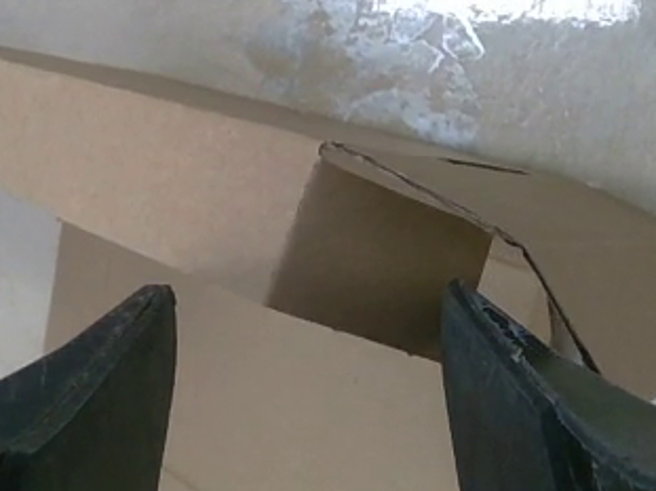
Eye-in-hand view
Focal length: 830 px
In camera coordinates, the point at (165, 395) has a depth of 0.137 m.
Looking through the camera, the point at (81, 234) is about 0.383 m away.
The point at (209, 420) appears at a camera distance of 0.347 m.
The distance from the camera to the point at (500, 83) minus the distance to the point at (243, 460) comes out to -0.081 m.
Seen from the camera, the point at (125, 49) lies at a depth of 0.353 m.
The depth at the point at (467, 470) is 0.123 m.
